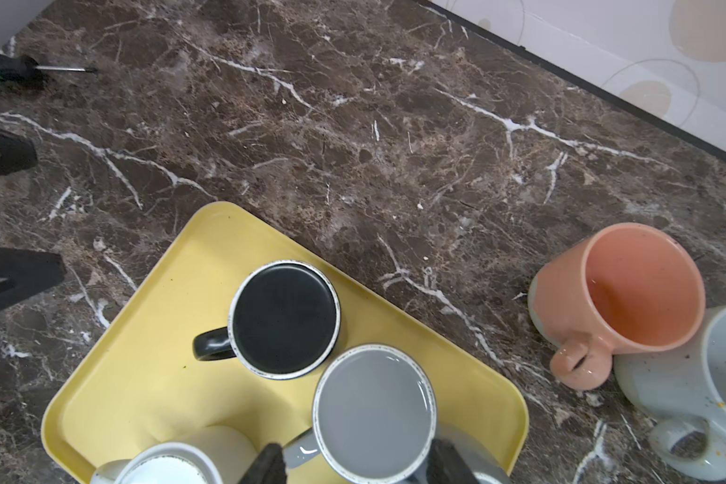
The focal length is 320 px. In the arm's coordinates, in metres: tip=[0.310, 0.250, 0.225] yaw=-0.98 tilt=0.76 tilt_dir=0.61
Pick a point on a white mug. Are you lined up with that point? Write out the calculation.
White mug: at (691, 395)
Where the gripper would land if lowered straight down: (356, 419)
Error right in the picture ~ 0.240 m
Error up in the picture ~ 0.011 m
Picture right, in the arm's axes = (cos(yaw), sin(yaw)) = (cos(-0.98), sin(-0.98)) = (0.557, -0.830)
Picture up, in the arm's axes = (-sin(yaw), cos(yaw)) = (0.830, 0.557)
Move = error right * picture right + error up * picture up = 0.240 * (0.557, -0.830) + 0.011 * (0.830, 0.557) = (0.143, -0.193) m
Goal = tip + move = (0.310, 0.250) + (0.143, -0.193) = (0.453, 0.057) m
Distance to move = sqrt(0.143**2 + (-0.193)**2) = 0.240 m
Lined up (within 0.02 m)? 0.240 >= 0.02, so no
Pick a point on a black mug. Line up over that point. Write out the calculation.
Black mug: at (281, 331)
Where the gripper would land if lowered straight down: (356, 419)
Error right in the picture ~ -0.053 m
Error up in the picture ~ 0.052 m
Picture right, in the arm's axes = (cos(yaw), sin(yaw)) = (cos(-0.98), sin(-0.98)) = (0.557, -0.830)
Picture up, in the arm's axes = (-sin(yaw), cos(yaw)) = (0.830, 0.557)
Move = error right * picture right + error up * picture up = -0.053 * (0.557, -0.830) + 0.052 * (0.830, 0.557) = (0.014, 0.073) m
Goal = tip + move = (0.310, 0.250) + (0.014, 0.073) = (0.324, 0.323) m
Distance to move = sqrt(0.014**2 + 0.073**2) = 0.074 m
Lined up before the move (within 0.02 m)? 0.074 >= 0.02, so no
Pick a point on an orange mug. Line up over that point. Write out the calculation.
Orange mug: at (616, 298)
Where the gripper would land if lowered straight down: (356, 419)
Error right in the picture ~ 0.245 m
Error up in the picture ~ 0.091 m
Picture right, in the arm's axes = (cos(yaw), sin(yaw)) = (cos(-0.98), sin(-0.98)) = (0.557, -0.830)
Picture up, in the arm's axes = (-sin(yaw), cos(yaw)) = (0.830, 0.557)
Move = error right * picture right + error up * picture up = 0.245 * (0.557, -0.830) + 0.091 * (0.830, 0.557) = (0.212, -0.153) m
Goal = tip + move = (0.310, 0.250) + (0.212, -0.153) = (0.522, 0.097) m
Distance to move = sqrt(0.212**2 + (-0.153)**2) = 0.261 m
Lined up before the move (within 0.02 m)? 0.261 >= 0.02, so no
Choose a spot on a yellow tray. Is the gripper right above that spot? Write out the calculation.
Yellow tray: at (140, 393)
Where the gripper would land if lowered straight down: (356, 419)
Error right in the picture ~ -0.208 m
Error up in the picture ~ 0.011 m
Picture right, in the arm's axes = (cos(yaw), sin(yaw)) = (cos(-0.98), sin(-0.98)) = (0.557, -0.830)
Picture up, in the arm's axes = (-sin(yaw), cos(yaw)) = (0.830, 0.557)
Move = error right * picture right + error up * picture up = -0.208 * (0.557, -0.830) + 0.011 * (0.830, 0.557) = (-0.107, 0.179) m
Goal = tip + move = (0.310, 0.250) + (-0.107, 0.179) = (0.203, 0.429) m
Distance to move = sqrt((-0.107)**2 + 0.179**2) = 0.209 m
Lined up (within 0.02 m)? 0.209 >= 0.02, so no
